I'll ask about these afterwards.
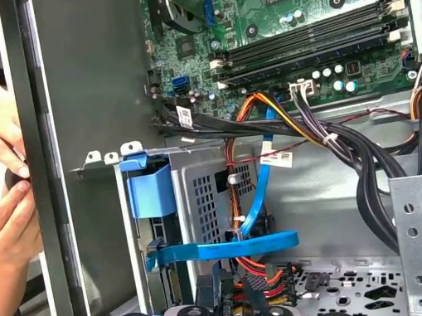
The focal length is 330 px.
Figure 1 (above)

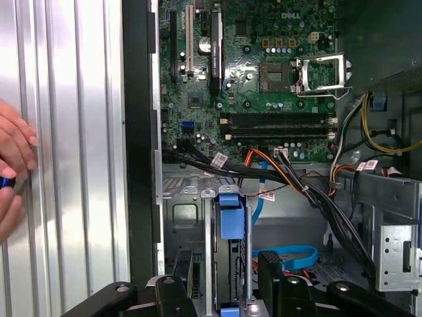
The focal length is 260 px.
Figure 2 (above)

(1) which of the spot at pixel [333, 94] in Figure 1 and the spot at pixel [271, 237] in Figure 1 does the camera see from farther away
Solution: the spot at pixel [333, 94] in Figure 1
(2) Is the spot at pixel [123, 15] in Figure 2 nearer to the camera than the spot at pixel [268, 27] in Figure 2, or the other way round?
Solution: the spot at pixel [123, 15] in Figure 2
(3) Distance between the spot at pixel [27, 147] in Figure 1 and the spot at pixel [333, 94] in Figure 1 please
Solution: ~9.4 inches
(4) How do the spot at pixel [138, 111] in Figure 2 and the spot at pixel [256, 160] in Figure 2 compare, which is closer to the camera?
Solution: the spot at pixel [138, 111] in Figure 2
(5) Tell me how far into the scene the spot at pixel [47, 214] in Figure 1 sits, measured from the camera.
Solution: ~8.7 inches
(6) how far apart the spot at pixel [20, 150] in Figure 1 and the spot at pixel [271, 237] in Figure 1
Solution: ~15.0 inches
